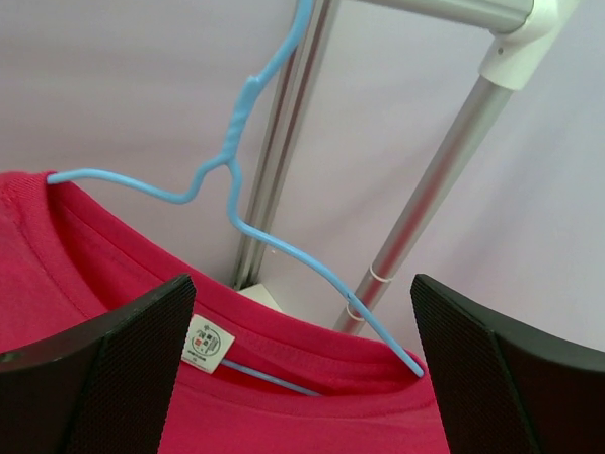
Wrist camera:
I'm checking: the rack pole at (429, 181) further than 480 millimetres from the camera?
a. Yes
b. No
b.

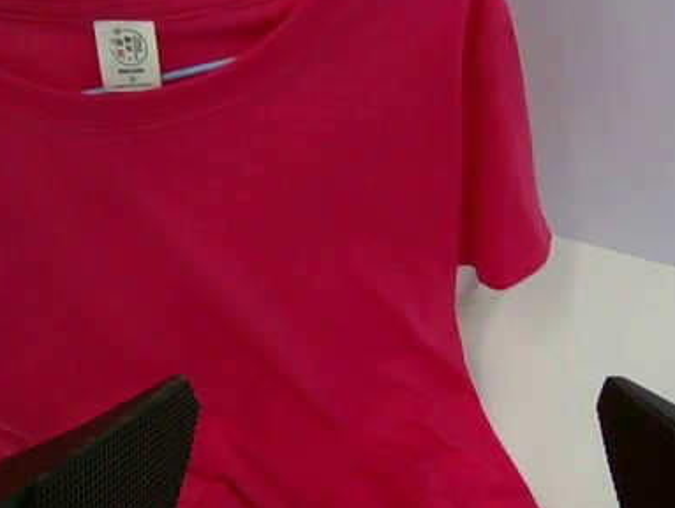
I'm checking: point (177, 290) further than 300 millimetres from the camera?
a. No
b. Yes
b.

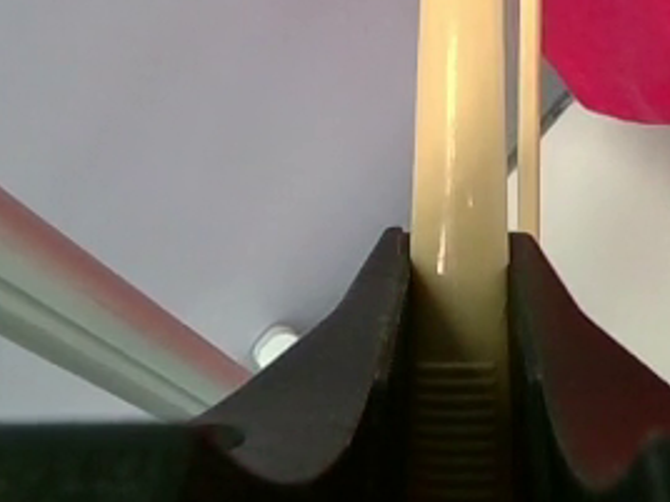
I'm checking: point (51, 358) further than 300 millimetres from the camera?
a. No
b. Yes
a.

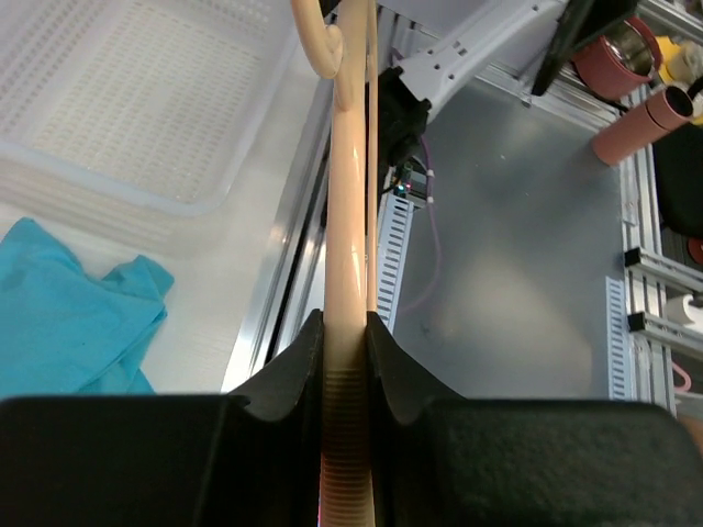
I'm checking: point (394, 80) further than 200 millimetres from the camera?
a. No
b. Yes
b.

